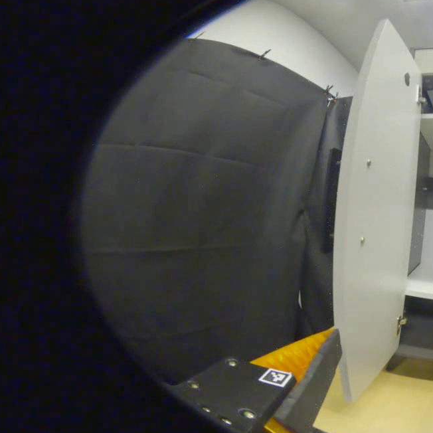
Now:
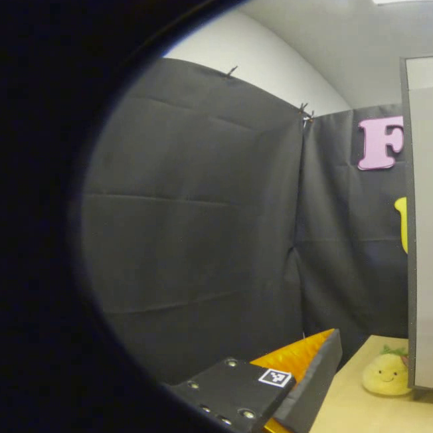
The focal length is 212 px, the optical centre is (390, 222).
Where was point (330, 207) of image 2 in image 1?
hidden
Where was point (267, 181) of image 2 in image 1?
[288, 149]
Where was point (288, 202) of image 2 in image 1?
[305, 170]
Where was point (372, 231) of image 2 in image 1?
hidden
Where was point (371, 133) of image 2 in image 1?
hidden
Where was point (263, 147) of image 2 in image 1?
[288, 119]
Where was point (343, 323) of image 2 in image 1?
hidden
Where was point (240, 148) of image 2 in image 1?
[267, 118]
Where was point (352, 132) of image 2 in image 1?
hidden
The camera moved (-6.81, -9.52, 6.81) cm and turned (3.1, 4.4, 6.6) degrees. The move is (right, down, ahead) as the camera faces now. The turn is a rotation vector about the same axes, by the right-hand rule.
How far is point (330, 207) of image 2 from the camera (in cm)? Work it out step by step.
Match in image 1: hidden, so can't triangulate
Estimated depth: about 102.9 cm
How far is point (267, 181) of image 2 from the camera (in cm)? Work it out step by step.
Match in image 1: (288, 149)
Lens distortion: too large to triangulate
Estimated depth: about 87.1 cm
